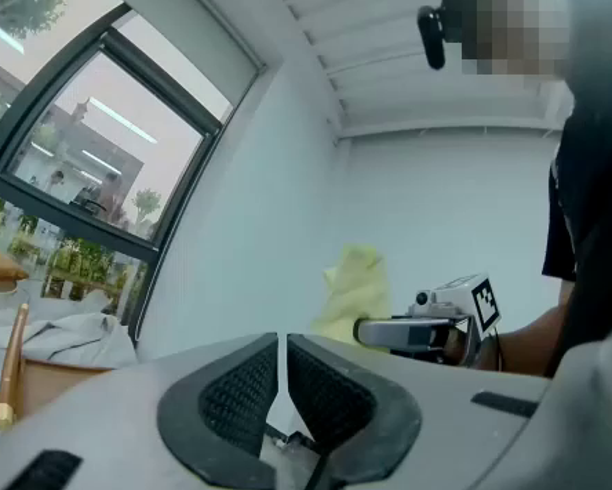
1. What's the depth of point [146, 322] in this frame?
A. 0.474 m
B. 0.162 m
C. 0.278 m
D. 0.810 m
D
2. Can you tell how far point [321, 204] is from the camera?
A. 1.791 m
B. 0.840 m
A
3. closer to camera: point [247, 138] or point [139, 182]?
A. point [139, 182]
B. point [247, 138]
A
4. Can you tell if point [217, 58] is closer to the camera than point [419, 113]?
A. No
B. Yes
B
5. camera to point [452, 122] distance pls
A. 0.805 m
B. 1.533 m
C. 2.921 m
B
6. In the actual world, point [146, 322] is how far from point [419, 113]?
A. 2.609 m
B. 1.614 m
A
